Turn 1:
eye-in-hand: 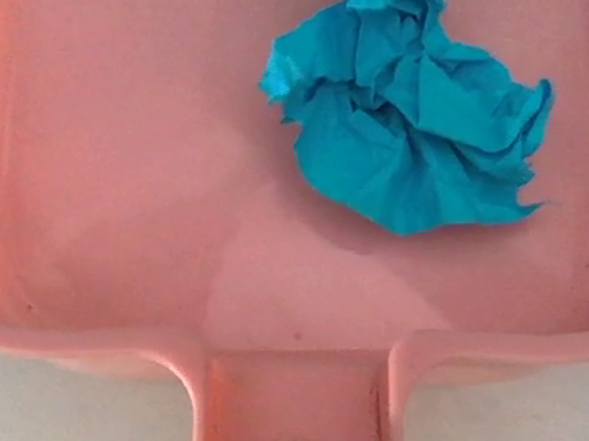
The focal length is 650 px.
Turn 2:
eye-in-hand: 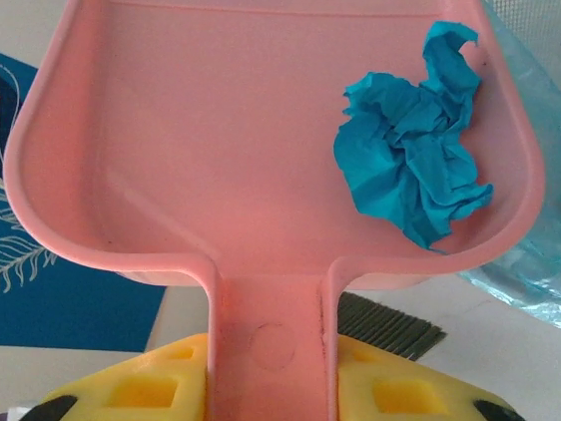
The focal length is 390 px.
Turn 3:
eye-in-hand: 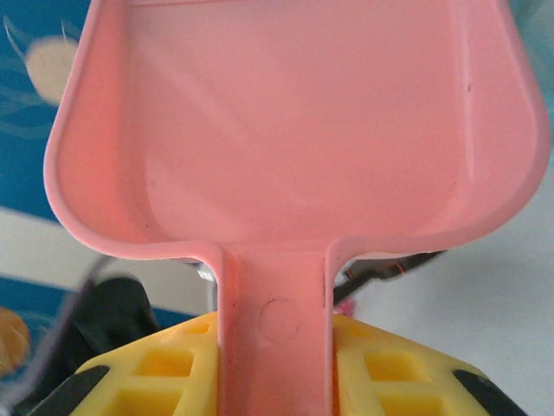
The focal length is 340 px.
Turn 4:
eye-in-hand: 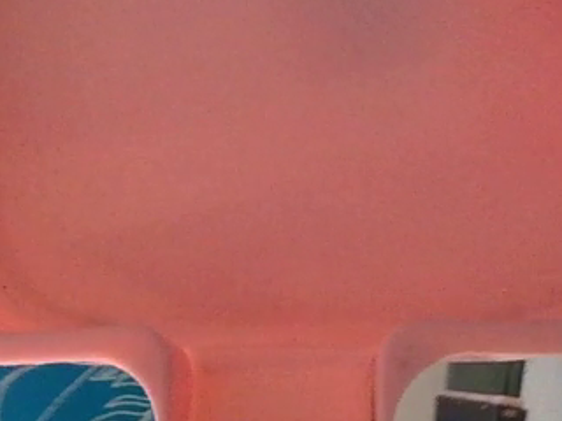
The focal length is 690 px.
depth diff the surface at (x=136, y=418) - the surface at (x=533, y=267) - 588 millimetres
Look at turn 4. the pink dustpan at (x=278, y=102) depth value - 120 millimetres
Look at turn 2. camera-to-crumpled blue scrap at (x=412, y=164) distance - 120 millimetres
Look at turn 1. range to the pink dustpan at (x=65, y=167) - 132 millimetres
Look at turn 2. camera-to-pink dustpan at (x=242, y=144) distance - 133 millimetres
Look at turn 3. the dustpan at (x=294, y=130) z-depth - 120 millimetres
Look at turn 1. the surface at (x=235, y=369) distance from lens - 82 millimetres
